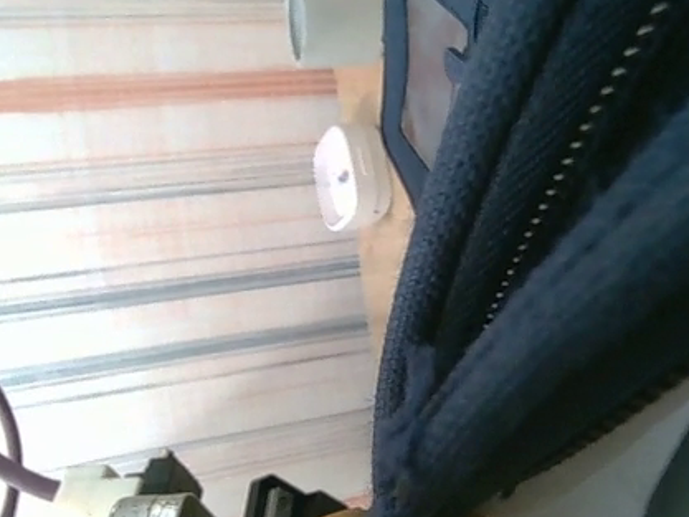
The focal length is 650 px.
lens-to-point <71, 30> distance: 0.75 metres
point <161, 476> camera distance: 0.20 metres
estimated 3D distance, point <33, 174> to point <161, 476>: 0.62 metres
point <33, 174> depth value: 0.73 metres
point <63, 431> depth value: 0.73 metres
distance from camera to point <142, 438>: 0.75 metres
